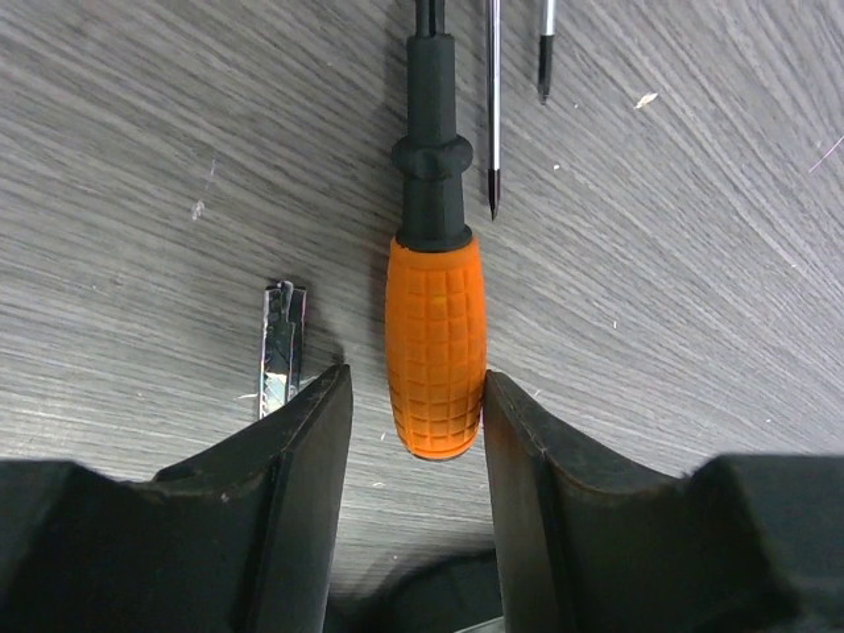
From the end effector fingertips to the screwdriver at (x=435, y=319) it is 3.3 centimeters.
